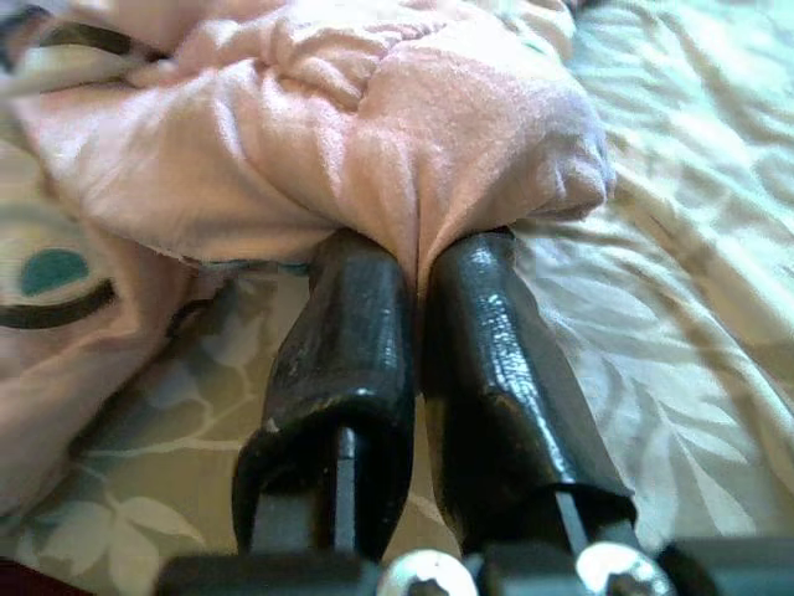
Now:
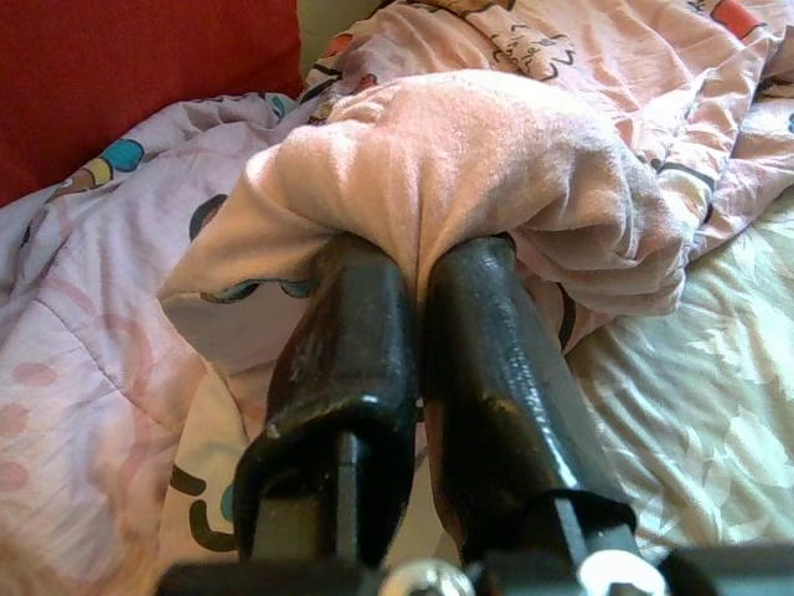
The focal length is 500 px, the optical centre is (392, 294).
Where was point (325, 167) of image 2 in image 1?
moved
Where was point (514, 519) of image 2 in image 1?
on the gripper
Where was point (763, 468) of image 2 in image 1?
[718, 150]
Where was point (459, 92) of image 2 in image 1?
moved
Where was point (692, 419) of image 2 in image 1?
[629, 122]
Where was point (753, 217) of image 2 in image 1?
out of view
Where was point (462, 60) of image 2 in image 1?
out of view
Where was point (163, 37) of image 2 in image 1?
out of view
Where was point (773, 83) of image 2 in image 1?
out of view
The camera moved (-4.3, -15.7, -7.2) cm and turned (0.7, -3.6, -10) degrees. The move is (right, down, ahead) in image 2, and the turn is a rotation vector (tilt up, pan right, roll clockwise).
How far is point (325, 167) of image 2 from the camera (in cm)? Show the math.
Same point in image 1: it moved, so can't triangulate
Depth by eye ≈ 8.0 cm
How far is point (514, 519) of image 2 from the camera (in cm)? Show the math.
Same point in image 1: it moves with the camera, so can't triangulate
Depth by eye ≈ 6.8 cm
